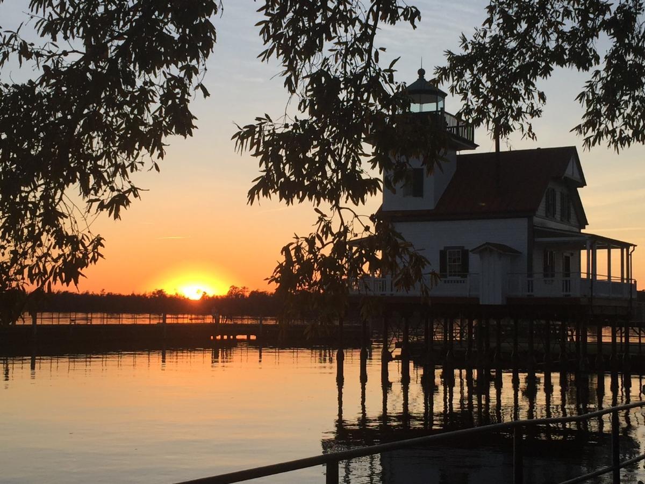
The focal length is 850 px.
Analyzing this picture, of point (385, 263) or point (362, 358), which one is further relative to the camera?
point (362, 358)

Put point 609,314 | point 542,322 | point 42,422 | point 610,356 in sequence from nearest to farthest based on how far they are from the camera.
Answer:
point 42,422 < point 609,314 < point 610,356 < point 542,322

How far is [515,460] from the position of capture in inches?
267

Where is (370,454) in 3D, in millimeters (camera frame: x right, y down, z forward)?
(264, 1177, 4707)

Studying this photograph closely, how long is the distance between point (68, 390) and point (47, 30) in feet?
118

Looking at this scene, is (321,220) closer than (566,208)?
Yes

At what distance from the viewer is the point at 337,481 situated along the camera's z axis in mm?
4621

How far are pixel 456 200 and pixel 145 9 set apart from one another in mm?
35546

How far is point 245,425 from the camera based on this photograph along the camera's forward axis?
31531 millimetres

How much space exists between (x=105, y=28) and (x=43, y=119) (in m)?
1.26

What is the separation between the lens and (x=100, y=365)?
59062 mm

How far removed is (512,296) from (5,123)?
106 feet

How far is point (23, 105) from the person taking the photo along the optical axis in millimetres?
9375

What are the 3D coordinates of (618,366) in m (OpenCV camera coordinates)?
(15.70, 6.60, 45.00)

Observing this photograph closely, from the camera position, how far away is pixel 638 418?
105 ft

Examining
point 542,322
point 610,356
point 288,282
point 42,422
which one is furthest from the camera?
point 542,322

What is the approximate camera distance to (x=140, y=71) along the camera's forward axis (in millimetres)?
8820

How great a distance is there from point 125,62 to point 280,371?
163ft

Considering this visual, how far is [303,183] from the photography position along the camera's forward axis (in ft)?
28.6

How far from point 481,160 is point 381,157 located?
1510 inches

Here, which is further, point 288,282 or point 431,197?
point 431,197

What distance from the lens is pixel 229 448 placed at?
2598cm

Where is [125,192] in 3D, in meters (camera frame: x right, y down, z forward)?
(-2.18, -0.55, 9.37)
